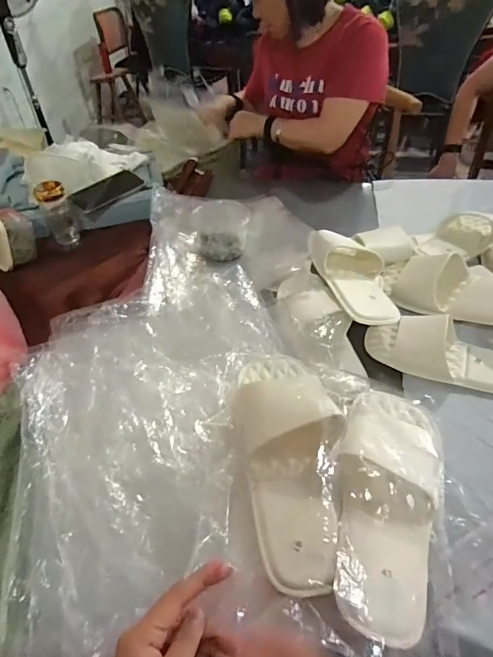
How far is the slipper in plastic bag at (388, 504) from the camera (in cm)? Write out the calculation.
Endpoints: (391, 394), (384, 646)
Physical size ~ 26.4 cm
Size in pixels = sqrt((391 - 384)**2 + (646 - 394)**2) = 252 px
Focal length ~ 400 px
Distance = focal length * physical size / size in pixels = 400 * 26.4 / 252 = 41.9 cm
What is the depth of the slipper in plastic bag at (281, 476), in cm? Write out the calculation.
Endpoints: (287, 358), (287, 594)
Physical size ~ 26.5 cm
Size in pixels = 594 - 358 = 236 px
Distance = focal length * physical size / size in pixels = 400 * 26.5 / 236 = 44.9 cm
